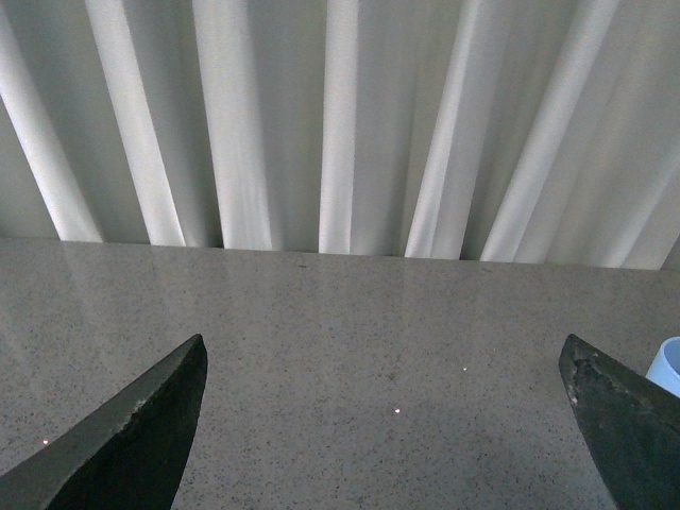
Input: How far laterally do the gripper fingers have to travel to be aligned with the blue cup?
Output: right by 25.2 centimeters
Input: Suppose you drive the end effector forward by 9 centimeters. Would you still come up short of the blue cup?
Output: yes
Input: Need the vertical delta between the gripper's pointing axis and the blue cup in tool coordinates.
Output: down by 17.5 centimeters
